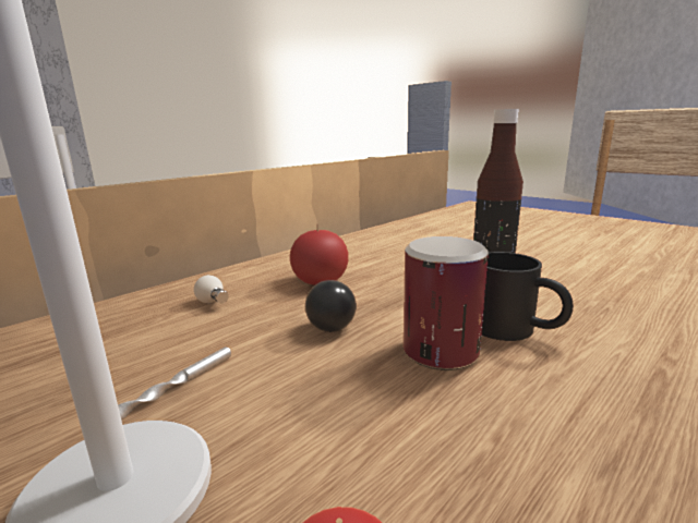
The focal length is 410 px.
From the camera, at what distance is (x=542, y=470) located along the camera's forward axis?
0.269 m

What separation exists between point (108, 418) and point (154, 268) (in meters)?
0.489

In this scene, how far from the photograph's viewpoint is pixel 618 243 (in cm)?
75.1

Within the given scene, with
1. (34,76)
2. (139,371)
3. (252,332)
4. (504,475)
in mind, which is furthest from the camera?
(252,332)

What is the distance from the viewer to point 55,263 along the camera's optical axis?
0.659 feet

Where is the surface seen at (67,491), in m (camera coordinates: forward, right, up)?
(0.245, -0.167, -0.137)

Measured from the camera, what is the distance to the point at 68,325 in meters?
0.211

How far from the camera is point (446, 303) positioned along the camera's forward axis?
1.163 feet

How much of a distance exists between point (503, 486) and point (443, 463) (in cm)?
3.8

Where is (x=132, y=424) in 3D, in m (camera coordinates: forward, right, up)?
(0.300, -0.157, -0.118)

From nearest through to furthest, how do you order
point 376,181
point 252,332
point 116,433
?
point 116,433 < point 252,332 < point 376,181

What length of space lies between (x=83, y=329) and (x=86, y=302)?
0.014m

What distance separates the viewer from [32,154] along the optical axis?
186mm

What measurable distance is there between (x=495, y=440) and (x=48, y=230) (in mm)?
302

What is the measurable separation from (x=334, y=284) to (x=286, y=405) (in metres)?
0.142

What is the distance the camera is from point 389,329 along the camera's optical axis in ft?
1.503

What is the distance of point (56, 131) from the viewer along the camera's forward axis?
158.6cm

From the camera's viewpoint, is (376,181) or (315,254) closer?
(315,254)

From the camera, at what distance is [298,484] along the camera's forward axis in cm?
26.3

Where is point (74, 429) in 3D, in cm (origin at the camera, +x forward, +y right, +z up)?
(31.6, -21.0, -12.9)

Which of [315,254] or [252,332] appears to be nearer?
[252,332]

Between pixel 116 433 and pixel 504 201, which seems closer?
pixel 116 433

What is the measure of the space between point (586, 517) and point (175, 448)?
25.6 centimetres
